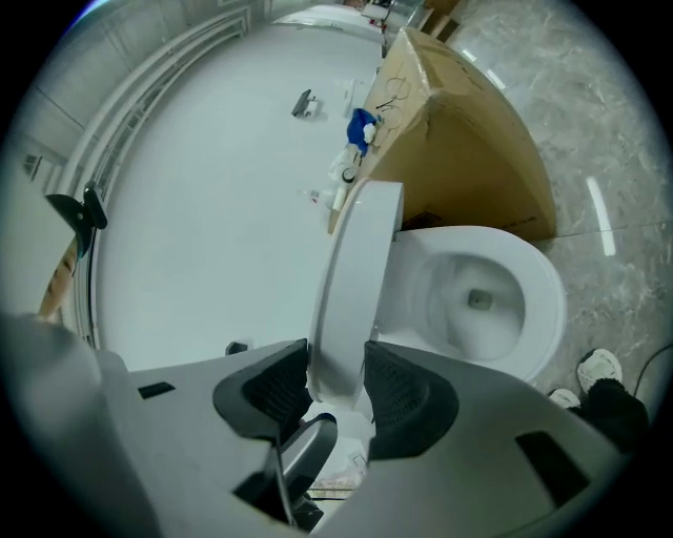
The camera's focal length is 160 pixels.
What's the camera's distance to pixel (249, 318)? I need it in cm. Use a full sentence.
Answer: The camera's distance to pixel (249, 318) comes out to 81.8 cm.
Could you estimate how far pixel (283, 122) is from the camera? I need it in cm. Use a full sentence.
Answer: Along the camera's viewing axis, pixel (283, 122) is 88.7 cm out.
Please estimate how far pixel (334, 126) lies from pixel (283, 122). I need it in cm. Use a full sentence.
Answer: Pixel (283, 122) lies at a distance from pixel (334, 126) of about 37.7 cm.
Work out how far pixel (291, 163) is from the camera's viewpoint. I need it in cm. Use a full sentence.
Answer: Pixel (291, 163) sits 89.4 cm from the camera.
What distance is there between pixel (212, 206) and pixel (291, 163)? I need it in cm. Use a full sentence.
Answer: Taking depth into account, pixel (212, 206) and pixel (291, 163) are 55.5 cm apart.
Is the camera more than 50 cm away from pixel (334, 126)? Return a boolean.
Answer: True
